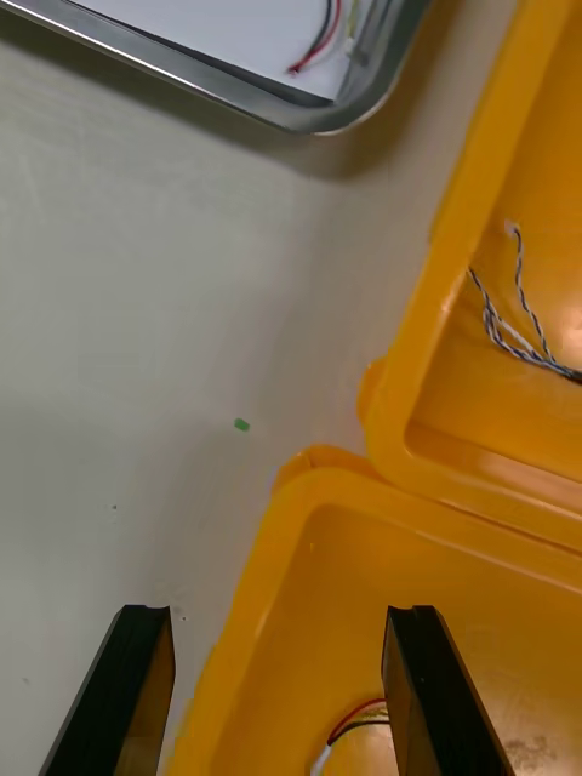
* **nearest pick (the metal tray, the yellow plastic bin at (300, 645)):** The metal tray.
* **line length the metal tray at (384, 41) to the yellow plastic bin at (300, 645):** 30 cm.
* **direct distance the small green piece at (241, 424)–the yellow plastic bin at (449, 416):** 11 cm.
